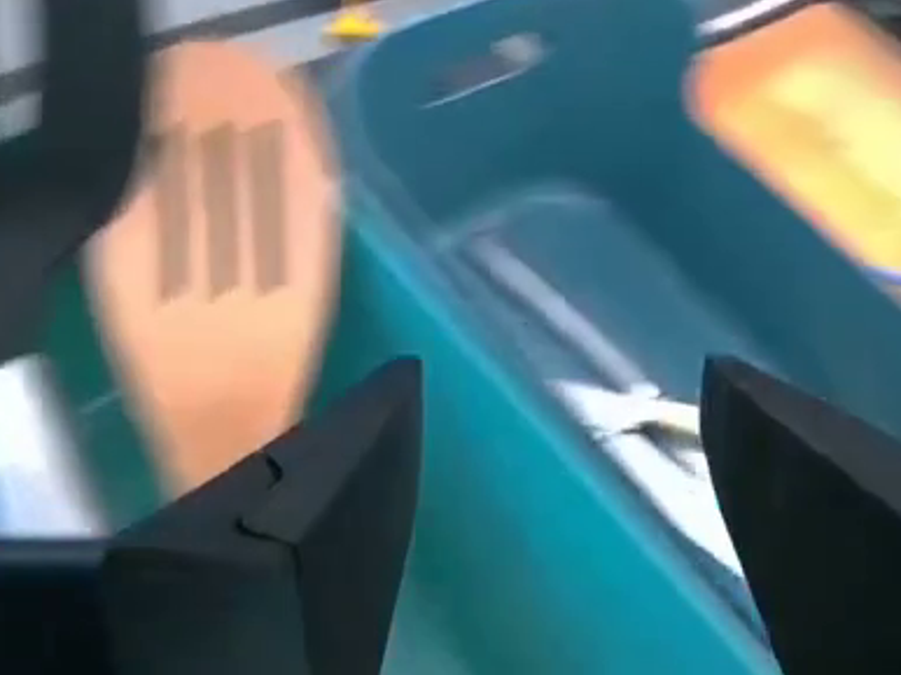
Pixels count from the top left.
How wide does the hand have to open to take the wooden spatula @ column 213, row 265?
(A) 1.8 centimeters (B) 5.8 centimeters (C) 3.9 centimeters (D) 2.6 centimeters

B

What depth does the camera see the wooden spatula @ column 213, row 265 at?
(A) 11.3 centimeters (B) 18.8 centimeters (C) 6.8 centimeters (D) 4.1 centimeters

B

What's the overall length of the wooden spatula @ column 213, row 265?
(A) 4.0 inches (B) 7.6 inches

A

